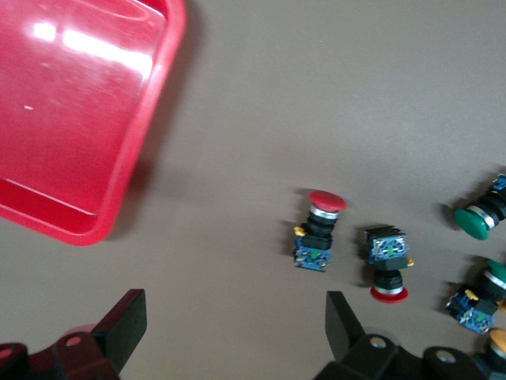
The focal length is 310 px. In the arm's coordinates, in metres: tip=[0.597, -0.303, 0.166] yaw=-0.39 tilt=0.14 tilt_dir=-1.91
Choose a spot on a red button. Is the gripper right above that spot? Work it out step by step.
Red button: pixel (326, 201)
Going straight down, the gripper lands at: (244, 215)
Offset right in the picture ≈ 0.081 m
Offset up in the picture ≈ 0.020 m
Picture right, in the arm's axes = (cos(yaw), sin(yaw)) = (cos(-0.39), sin(-0.39)) = (0.925, -0.380)
Picture up, in the arm's axes = (-sin(yaw), cos(yaw)) = (0.380, 0.925)
Move = offset right × picture right + offset up × picture up = 0.081 × (0.925, -0.380) + 0.020 × (0.380, 0.925) = (0.083, -0.012) m
Target = tip + move = (0.597, -0.303) + (0.083, -0.012) = (0.680, -0.315) m
Length of the move = √(0.083² + (-0.012)²) = 0.084 m
Lined up (within 0.02 m)? 0.084 ≥ 0.02, so no
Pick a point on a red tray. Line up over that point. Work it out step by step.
Red tray: pixel (84, 63)
Going straight down, the gripper lands at: (244, 215)
Offset right in the picture ≈ -0.147 m
Offset up in the picture ≈ 0.156 m
Picture right, in the arm's axes = (cos(yaw), sin(yaw)) = (cos(-0.39), sin(-0.39)) = (0.925, -0.380)
Picture up, in the arm's axes = (-sin(yaw), cos(yaw)) = (0.380, 0.925)
Move = offset right × picture right + offset up × picture up = -0.147 × (0.925, -0.380) + 0.156 × (0.380, 0.925) = (-0.077, 0.200) m
Target = tip + move = (0.597, -0.303) + (-0.077, 0.200) = (0.520, -0.103) m
Length of the move = √((-0.077)² + 0.200²) = 0.214 m
Lined up to begin with (within 0.02 m)? 0.214 ≥ 0.02, so no
